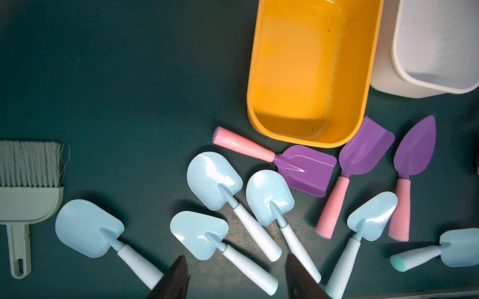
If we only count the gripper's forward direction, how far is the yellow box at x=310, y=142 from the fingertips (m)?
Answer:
About 0.147 metres.
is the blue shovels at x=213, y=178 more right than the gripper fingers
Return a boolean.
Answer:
False
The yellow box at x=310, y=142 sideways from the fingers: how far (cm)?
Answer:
9.9 centimetres right.
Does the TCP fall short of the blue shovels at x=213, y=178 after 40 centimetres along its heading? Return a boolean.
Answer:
False
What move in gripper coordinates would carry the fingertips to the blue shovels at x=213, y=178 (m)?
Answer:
0.037 metres left / 0.062 metres down / 0.162 metres forward.
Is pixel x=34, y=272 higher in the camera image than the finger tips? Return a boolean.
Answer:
False.
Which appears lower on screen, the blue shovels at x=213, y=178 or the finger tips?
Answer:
The finger tips.
